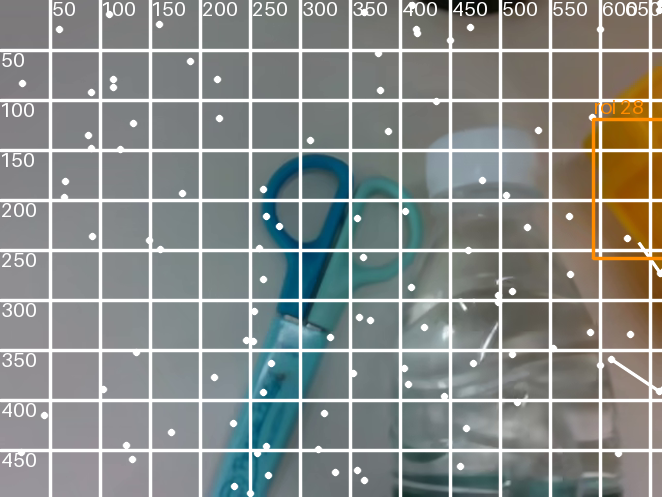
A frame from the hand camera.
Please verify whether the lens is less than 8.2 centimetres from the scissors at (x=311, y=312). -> No
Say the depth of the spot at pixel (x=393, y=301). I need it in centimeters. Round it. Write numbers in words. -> Twenty centimetres
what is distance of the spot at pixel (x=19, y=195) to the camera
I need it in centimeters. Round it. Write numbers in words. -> Twenty centimetres
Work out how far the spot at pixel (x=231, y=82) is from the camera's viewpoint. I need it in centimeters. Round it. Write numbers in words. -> Twenty-two centimetres
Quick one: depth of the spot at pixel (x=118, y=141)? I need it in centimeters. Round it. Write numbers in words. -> Twenty-one centimetres
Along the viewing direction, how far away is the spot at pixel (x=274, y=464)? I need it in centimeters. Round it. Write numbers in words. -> Nineteen centimetres
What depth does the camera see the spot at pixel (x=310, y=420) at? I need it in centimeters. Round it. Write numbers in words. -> Twenty centimetres
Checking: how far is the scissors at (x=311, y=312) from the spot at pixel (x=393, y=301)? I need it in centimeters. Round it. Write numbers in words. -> Three centimetres
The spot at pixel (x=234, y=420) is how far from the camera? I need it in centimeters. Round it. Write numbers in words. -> Nineteen centimetres
